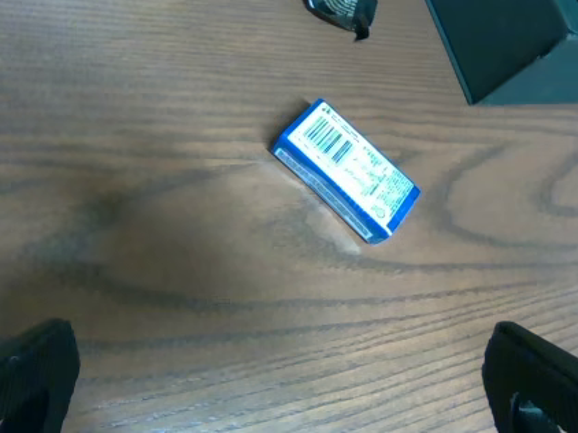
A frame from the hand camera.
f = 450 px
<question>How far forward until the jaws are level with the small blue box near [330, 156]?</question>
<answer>around 14.3 centimeters</answer>
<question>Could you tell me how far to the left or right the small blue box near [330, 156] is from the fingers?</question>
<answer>right by 2.8 centimeters</answer>
